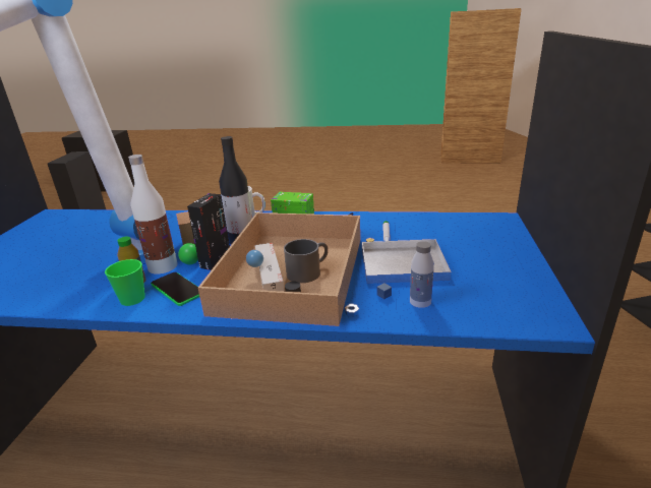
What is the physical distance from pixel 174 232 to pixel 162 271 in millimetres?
253

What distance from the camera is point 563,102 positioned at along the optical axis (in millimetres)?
1035

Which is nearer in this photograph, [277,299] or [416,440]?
[277,299]

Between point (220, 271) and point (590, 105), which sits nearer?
point (590, 105)

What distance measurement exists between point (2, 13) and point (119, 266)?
540mm

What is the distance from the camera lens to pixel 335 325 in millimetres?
937

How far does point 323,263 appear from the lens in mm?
1165

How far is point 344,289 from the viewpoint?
99.4cm

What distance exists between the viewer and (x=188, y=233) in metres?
1.23

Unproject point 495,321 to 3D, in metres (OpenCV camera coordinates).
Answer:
(0.349, 0.159, 0.924)

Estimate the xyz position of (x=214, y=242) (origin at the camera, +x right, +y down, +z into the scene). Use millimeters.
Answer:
(-287, -4, 1159)

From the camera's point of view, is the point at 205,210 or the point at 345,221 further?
the point at 345,221

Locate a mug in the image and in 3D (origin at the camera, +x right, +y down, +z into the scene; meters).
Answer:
(303, 263), at (-0.052, 0.047, 1.062)

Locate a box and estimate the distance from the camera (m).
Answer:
(270,268), 1.086 m

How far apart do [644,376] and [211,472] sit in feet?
5.00

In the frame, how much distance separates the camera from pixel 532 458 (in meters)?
1.21

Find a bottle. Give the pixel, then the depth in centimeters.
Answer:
(421, 276), 94.3 centimeters

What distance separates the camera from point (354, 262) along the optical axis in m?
1.16

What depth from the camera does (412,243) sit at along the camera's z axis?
3.991 feet

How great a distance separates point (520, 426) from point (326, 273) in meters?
0.76
